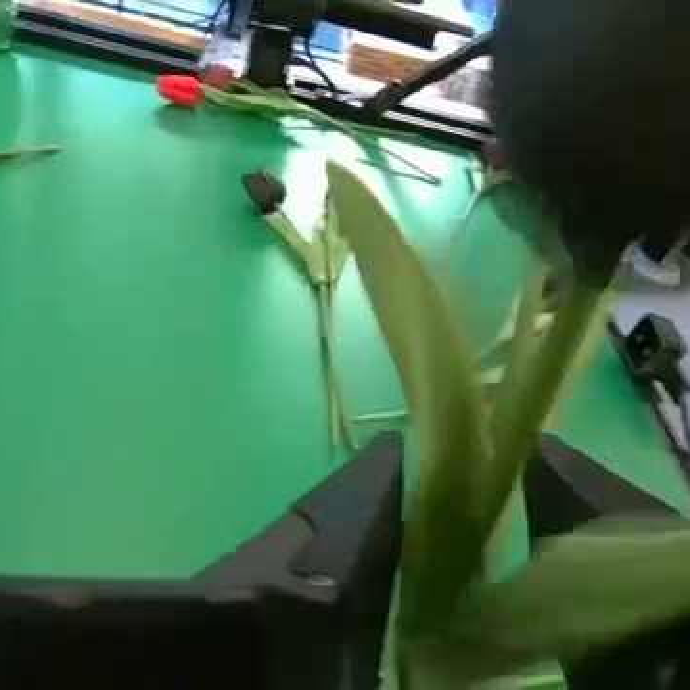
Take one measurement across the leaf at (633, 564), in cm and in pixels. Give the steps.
Actual span ≈ 1.1 cm
Opposite edges: (619, 525), (656, 630)
Apparent span = √((656 − 619)² + (630 − 525)²) = 111 px
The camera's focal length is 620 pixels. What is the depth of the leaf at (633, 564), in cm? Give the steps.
Distance from the camera = focal length × actual span ÷ apparent span = 620 × 1.1 ÷ 111 = 6.1 cm
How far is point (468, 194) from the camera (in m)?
0.767
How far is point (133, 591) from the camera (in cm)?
3.5
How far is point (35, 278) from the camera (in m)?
0.452
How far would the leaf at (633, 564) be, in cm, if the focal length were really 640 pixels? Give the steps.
Distance from the camera = focal length × actual span ÷ apparent span = 640 × 1.1 ÷ 111 = 6.3 cm
